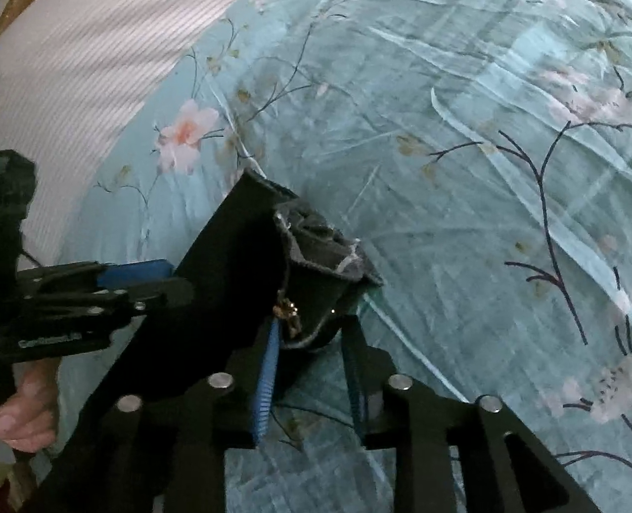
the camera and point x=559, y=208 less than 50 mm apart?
No.

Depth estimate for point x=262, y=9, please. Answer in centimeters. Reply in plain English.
The z-distance from the camera to point x=262, y=9 is 31.7 cm.

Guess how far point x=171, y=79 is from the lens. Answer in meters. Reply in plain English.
The camera sees point x=171, y=79 at a depth of 0.377 m.

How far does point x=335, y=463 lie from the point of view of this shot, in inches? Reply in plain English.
The camera sees point x=335, y=463 at a depth of 5.0 in.

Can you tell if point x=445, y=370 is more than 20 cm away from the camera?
No.

